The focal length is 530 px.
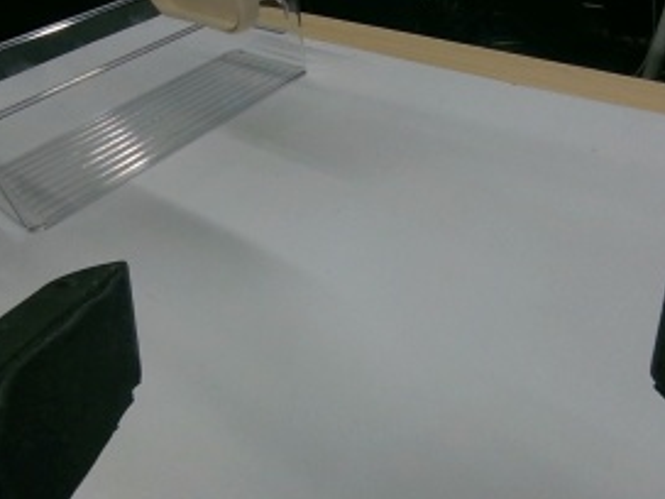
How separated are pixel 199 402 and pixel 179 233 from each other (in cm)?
11.4

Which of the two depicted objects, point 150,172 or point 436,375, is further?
point 150,172

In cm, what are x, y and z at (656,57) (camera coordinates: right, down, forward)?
(89.9, -53.3, 143.8)

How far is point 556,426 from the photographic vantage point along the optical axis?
20.0 cm

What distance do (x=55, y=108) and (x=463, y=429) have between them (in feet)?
0.91

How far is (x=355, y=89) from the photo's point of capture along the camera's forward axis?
0.42 metres

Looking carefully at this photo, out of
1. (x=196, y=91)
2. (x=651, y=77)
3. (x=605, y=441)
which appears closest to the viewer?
(x=605, y=441)

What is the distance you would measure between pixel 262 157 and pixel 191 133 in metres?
0.07

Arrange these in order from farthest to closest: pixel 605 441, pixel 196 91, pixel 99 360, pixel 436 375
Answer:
pixel 196 91
pixel 436 375
pixel 605 441
pixel 99 360

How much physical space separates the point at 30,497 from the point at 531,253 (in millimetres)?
249

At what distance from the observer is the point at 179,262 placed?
0.938ft

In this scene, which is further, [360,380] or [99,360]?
[360,380]

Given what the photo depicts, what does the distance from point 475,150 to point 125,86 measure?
228 millimetres

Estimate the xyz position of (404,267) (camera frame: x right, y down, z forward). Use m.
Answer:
(0.037, 0.009, 0.269)

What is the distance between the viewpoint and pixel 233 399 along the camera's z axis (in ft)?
0.73

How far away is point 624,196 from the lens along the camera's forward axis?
29.3cm

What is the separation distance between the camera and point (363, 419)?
21.0 cm

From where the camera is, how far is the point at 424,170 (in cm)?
32.8

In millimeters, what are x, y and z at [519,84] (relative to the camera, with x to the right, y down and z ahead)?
(157, -139, 440)

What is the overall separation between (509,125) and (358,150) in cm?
10.5

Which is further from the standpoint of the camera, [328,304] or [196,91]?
[196,91]

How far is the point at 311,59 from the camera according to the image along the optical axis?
0.47m

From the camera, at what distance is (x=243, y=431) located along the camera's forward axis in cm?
21.1
